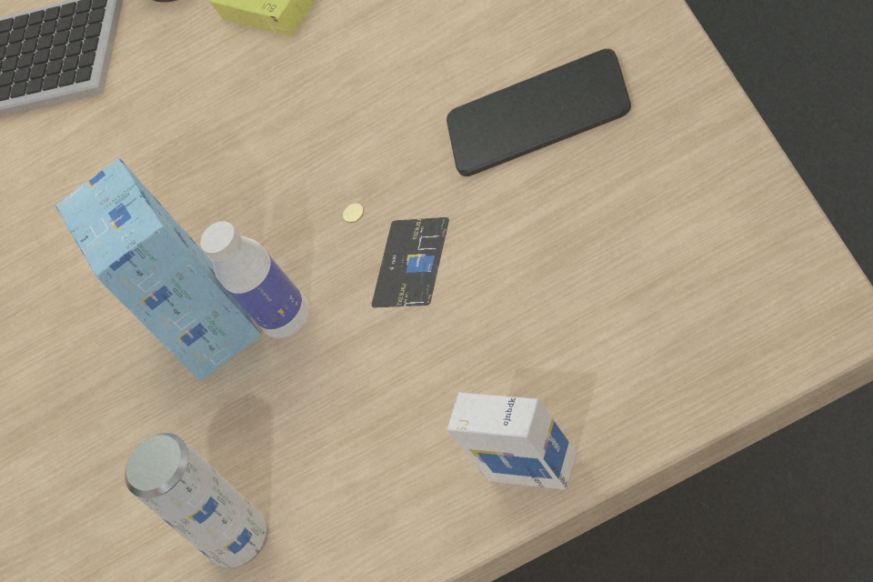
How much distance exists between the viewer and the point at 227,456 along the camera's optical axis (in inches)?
57.31

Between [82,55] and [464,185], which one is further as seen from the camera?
[82,55]

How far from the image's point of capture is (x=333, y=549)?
136.8 cm

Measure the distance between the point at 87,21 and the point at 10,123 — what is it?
129 mm

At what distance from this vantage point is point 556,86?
59.83 inches

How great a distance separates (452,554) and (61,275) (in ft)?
1.714

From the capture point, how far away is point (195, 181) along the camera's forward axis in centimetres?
164.3

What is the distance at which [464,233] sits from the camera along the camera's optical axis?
4.870 feet

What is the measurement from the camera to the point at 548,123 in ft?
4.926

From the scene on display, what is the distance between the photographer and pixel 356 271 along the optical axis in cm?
150.8

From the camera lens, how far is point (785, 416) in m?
1.296

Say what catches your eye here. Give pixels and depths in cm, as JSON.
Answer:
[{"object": "box", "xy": [155, 269], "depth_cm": 140.8}, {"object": "can", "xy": [195, 500], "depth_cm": 131.3}]

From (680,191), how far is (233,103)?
0.473m

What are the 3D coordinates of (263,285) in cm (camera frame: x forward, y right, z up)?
(144.6, -14.0, 0.5)

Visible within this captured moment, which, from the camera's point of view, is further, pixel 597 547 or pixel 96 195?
pixel 597 547

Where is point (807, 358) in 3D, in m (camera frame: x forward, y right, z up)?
(1.295, 0.268, -0.049)

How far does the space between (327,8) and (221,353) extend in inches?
15.08

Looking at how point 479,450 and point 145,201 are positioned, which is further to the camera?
point 145,201
